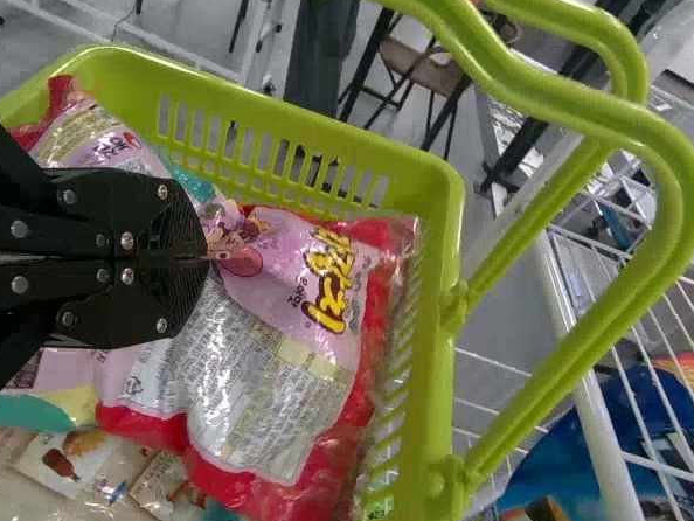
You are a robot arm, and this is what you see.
What depth does the camera see pixel column 671, row 412 at?
28.8 centimeters.

Can you tell me whether pixel column 512, row 474 or pixel column 618, row 405 is closer to the camera?
Pixel column 618, row 405.

From where the camera is, is pixel column 119, row 189 the more distant one compared to pixel column 513, row 515?
No.

Please compute the straight-line distance between pixel column 119, row 189 and pixel column 671, row 412.
33.6 centimeters.

As seen in the photo, which lies farther from the camera: pixel column 134, row 265 or pixel column 620, row 236?
Pixel column 620, row 236.

Please estimate how far pixel column 620, row 236 lies from pixel column 618, row 405.
237.7 centimeters.

